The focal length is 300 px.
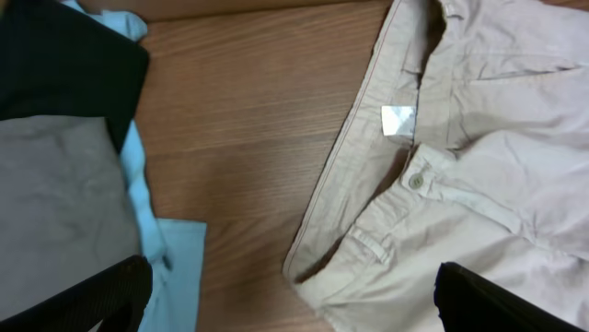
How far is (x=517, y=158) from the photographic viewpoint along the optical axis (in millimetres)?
343

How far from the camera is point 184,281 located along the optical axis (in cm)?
34.2

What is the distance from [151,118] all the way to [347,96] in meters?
0.24

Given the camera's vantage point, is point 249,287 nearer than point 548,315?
No

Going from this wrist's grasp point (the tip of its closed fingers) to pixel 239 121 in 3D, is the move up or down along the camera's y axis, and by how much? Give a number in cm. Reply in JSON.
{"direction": "up", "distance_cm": 8.9}

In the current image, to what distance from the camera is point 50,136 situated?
0.30 metres

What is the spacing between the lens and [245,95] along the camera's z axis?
14.49 inches

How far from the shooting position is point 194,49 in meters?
0.37

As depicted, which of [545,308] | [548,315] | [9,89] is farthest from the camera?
[545,308]

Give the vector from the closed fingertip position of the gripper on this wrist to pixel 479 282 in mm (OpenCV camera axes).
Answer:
(49, -4, -18)

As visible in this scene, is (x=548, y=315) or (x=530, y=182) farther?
(x=530, y=182)

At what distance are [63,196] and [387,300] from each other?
0.38m

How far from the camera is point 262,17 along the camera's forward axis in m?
0.38

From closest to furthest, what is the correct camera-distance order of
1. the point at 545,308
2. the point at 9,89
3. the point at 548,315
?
the point at 548,315, the point at 9,89, the point at 545,308

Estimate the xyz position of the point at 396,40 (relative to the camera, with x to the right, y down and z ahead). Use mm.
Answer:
(127, -162, 380)

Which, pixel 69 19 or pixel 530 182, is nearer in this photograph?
pixel 69 19

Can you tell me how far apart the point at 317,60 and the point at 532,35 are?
0.27 metres

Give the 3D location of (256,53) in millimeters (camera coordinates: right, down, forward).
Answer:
(-50, -141, 373)

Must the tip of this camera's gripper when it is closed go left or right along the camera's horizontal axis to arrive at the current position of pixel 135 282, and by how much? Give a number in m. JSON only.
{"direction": "left", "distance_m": 0.046}

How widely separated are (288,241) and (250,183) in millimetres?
81

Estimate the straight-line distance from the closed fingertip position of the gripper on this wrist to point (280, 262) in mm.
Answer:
270

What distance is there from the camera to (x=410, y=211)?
0.35 m

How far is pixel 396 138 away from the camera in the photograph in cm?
37.1

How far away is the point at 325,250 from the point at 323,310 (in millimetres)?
69

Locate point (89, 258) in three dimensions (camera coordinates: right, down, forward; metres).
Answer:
(-0.215, 0.095, 0.307)

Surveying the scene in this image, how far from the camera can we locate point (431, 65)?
1.211 ft

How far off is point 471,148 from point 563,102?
164 millimetres
